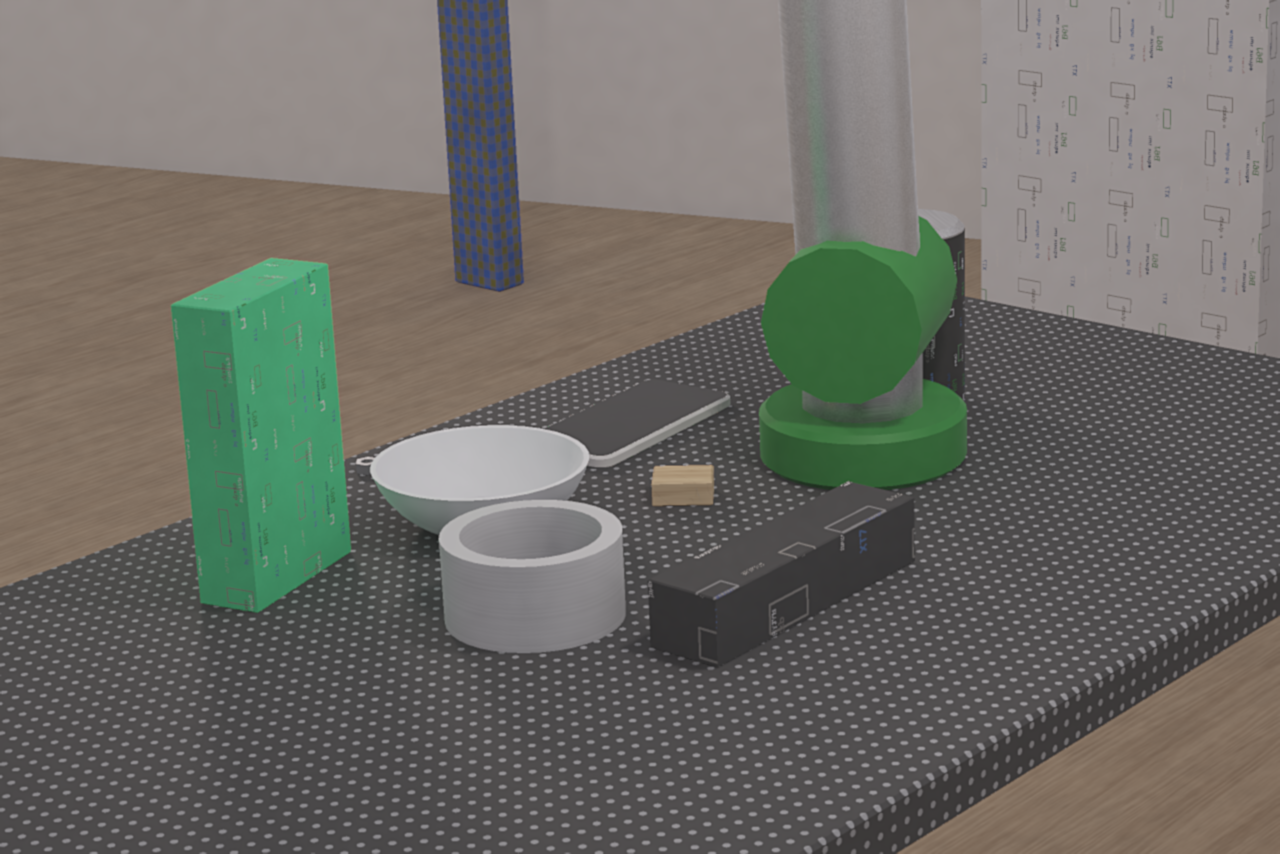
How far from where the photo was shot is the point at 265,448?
1481 mm

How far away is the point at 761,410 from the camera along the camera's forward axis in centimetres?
167.8

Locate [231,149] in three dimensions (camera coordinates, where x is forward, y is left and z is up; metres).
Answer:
(5.740, 0.849, 0.577)

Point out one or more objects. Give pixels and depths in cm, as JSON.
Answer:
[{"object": "block", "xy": [683, 485], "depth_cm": 161.6}, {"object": "bowl", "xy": [476, 471], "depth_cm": 164.8}]

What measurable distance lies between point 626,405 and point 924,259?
0.240 meters

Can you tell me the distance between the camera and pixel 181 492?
3.958 meters

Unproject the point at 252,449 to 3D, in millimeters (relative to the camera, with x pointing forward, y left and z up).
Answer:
(1470, 206, -12)

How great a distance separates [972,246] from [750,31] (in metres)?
0.582

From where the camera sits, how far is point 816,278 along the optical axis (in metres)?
1.602

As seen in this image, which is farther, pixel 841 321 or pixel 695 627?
pixel 841 321

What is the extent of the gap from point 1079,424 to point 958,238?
139mm

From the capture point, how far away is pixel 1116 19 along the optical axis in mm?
3324

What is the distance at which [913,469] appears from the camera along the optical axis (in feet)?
5.341

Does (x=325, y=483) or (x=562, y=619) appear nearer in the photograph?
(x=562, y=619)

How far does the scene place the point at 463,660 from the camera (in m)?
1.423

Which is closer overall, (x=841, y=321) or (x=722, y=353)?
(x=841, y=321)

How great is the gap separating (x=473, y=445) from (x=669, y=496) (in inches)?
4.93

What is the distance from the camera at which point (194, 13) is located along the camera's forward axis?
5.673 m
